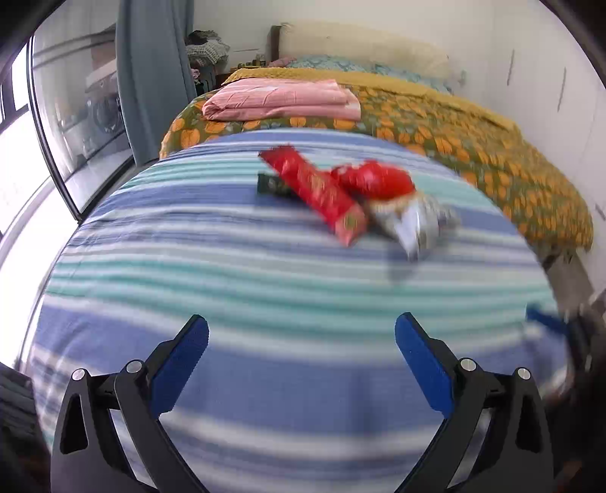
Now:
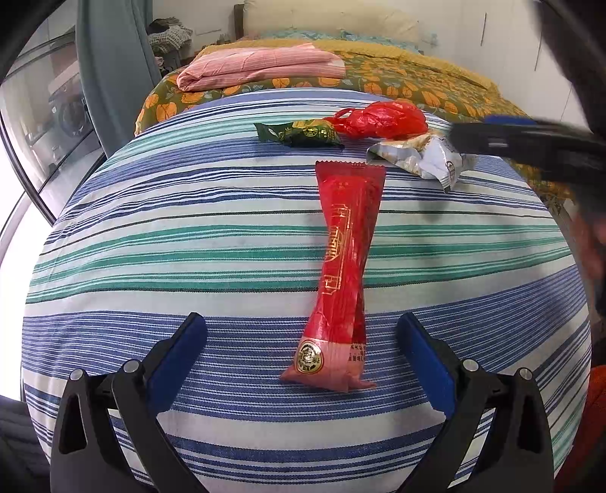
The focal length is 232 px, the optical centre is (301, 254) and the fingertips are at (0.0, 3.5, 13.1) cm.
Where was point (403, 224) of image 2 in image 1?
[369, 287]
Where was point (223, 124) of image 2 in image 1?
[235, 164]
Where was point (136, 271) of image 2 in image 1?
[143, 292]
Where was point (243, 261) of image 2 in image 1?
[226, 303]
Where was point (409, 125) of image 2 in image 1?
[393, 188]
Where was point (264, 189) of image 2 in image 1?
[255, 239]
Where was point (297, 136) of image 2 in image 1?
[292, 191]
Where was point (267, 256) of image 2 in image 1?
[246, 300]
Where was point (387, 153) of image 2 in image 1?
[372, 211]
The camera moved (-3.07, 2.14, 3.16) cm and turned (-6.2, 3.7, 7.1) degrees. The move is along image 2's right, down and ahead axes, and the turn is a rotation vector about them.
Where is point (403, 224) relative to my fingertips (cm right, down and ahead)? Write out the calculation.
Same point in image 1: (369, 287)
Lens distortion: too large to triangulate
Estimated depth ≈ 15.5 cm
Right of the camera ≈ 7.4 cm
Down from the camera ≈ -2.2 cm
From the fingertips = (right, down, depth) - fingertips = (7.4, -2.2, 15.5) - (0.0, 3.5, 13.1) = (7.4, -5.7, 2.4) cm
Between the fingers? no
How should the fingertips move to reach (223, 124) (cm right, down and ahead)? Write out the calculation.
Same point in image 1: (235, 164)
Lens distortion: too large to triangulate
Estimated depth ≈ 25.5 cm
Right of the camera ≈ -10.2 cm
Down from the camera ≈ -17.0 cm
From the fingertips = (right, down, depth) - fingertips = (-10.2, -17.0, 25.5) - (0.0, 3.5, 13.1) = (-10.2, -20.5, 12.4) cm
Between the fingers? no
